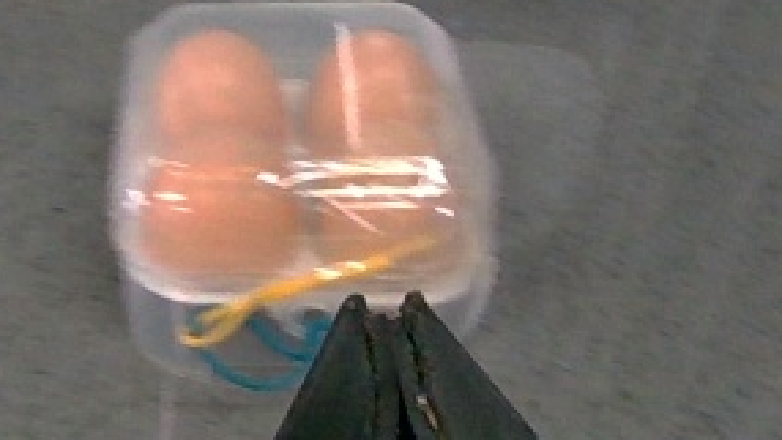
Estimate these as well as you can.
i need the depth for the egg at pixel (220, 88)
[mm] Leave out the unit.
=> 311
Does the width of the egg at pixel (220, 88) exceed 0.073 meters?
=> no
